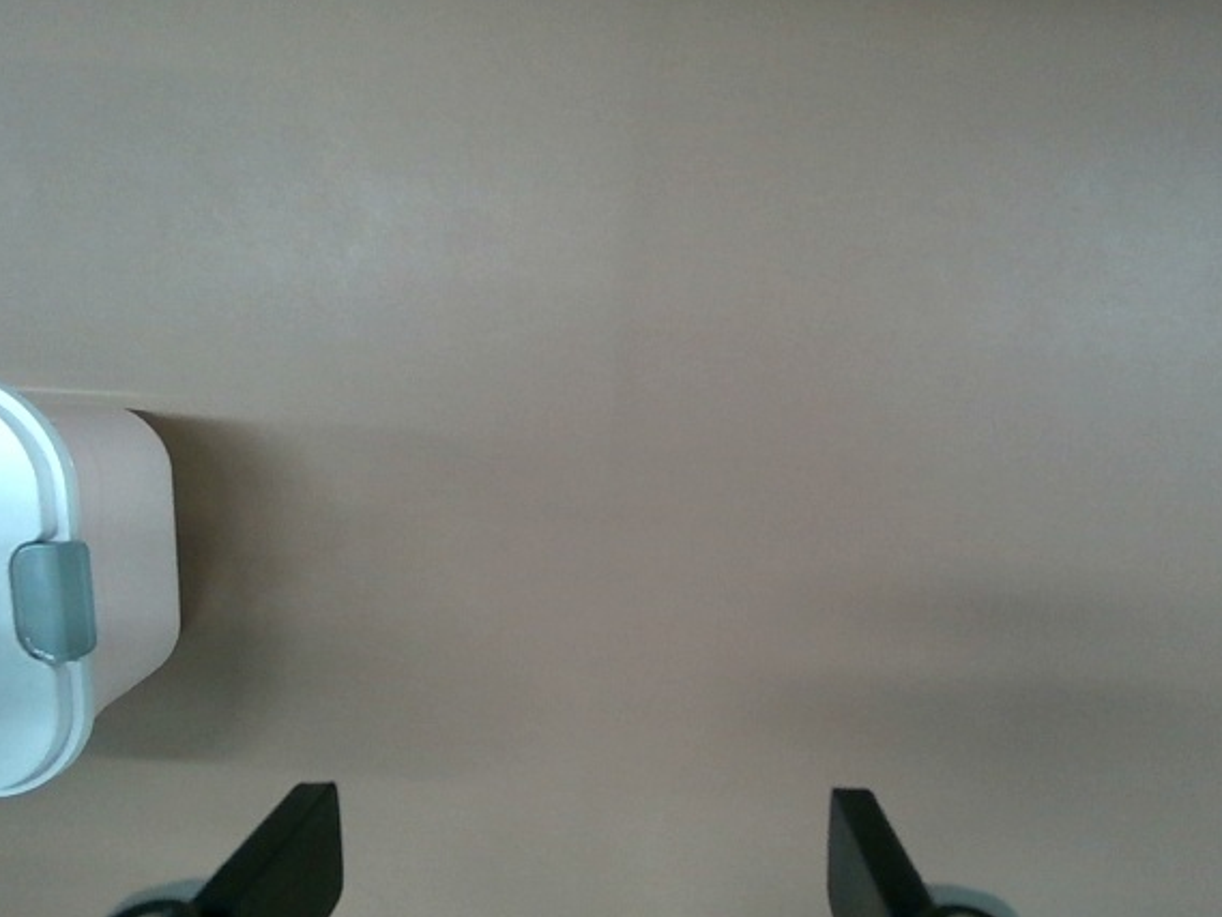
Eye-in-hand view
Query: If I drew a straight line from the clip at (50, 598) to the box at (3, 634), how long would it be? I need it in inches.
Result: Around 1.5 inches.
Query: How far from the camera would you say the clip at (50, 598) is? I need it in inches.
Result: The clip at (50, 598) sits about 16.6 inches away.
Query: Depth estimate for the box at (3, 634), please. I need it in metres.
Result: About 0.429 metres.
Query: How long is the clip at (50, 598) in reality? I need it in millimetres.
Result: Around 65 millimetres long.
